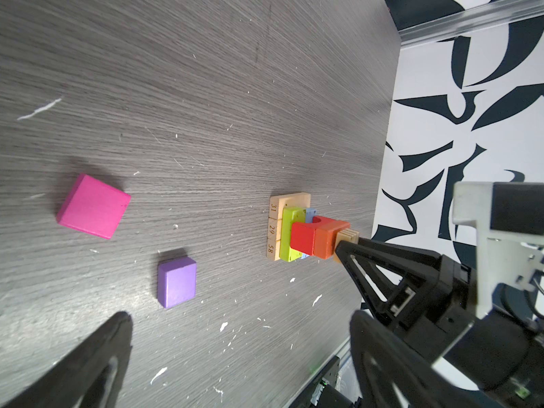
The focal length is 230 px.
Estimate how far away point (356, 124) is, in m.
0.44
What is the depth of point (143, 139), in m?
0.17
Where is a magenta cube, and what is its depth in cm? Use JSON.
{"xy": [95, 206], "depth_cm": 13.7}
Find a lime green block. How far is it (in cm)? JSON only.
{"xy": [294, 213], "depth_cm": 27.4}
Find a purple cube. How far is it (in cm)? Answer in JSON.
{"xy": [176, 272], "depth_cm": 18.3}
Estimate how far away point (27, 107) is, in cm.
12.3
